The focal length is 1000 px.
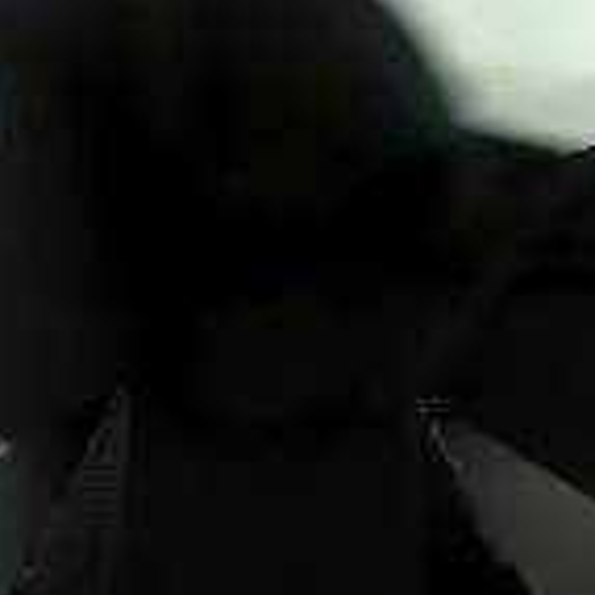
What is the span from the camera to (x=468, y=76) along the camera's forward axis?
30.5 centimetres

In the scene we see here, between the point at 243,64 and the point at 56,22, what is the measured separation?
0.165ft

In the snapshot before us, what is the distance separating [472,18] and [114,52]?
0.116m

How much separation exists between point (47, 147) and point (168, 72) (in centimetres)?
3.7

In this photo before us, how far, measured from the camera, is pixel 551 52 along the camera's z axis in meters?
0.322

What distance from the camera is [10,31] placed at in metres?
0.246

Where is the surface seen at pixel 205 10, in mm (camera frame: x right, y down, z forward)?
(-24, -76, 262)

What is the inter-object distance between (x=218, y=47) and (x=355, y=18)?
4.1 centimetres

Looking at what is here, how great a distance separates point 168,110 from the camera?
0.264m

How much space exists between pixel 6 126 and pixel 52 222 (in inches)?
1.05

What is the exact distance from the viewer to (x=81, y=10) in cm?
25.1

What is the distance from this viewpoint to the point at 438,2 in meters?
0.299

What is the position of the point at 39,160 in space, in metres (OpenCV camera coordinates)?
(-0.066, -0.035, 0.254)

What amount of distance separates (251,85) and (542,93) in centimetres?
10.7

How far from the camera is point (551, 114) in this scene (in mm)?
326

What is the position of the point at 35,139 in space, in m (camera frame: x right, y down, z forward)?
(-0.067, -0.040, 0.253)

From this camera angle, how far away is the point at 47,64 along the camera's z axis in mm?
251

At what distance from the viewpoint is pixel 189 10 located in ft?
0.854
